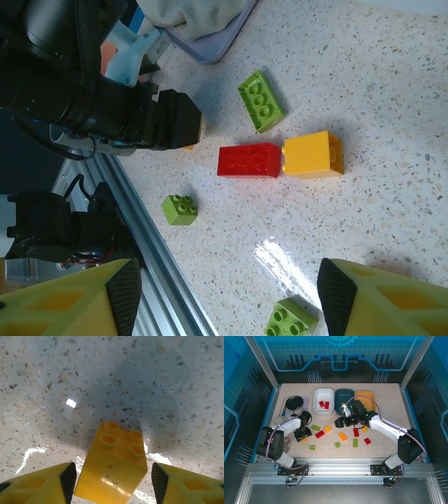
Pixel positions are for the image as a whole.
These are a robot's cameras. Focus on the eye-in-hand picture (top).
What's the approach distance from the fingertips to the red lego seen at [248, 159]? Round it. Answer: ~7 inches
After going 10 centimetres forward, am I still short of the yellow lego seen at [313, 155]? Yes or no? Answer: Yes
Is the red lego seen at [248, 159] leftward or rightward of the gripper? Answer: Right
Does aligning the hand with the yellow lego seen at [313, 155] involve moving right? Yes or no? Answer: Yes
